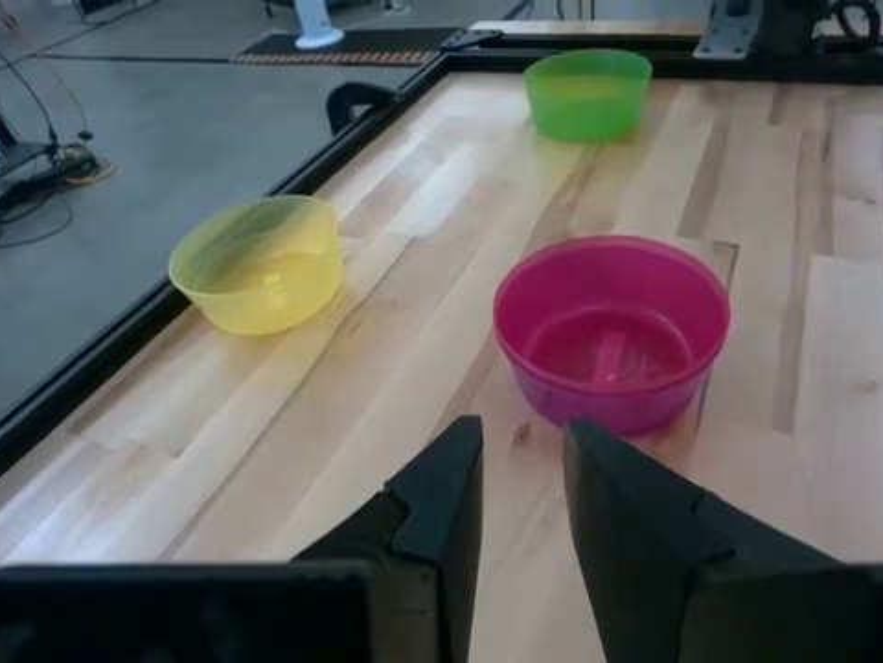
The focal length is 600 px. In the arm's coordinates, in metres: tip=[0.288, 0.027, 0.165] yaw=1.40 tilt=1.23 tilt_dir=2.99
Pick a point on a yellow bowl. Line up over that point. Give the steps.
Yellow bowl: at (256, 267)
Going straight down, the gripper lands: below the image
Gap right in the image ~ -0.191 m
Gap up in the image ~ 0.322 m
Image right, in the arm's axes = (cos(yaw), sin(yaw)) = (cos(1.40), sin(1.40)) = (0.170, 0.985)
Image up, in the arm's axes = (-sin(yaw), cos(yaw)) = (-0.985, 0.170)
Move = gap right * image right + gap up * image up = -0.191 * (0.170, 0.985) + 0.322 * (-0.985, 0.170) = (-0.350, -0.133) m
Target = tip + move = (0.288, 0.027) + (-0.350, -0.133) = (-0.062, -0.106) m
Distance to move = sqrt((-0.350)**2 + (-0.133)**2) = 0.374 m
Lined up before moving (within 0.02 m)? 0.374 >= 0.02, so no
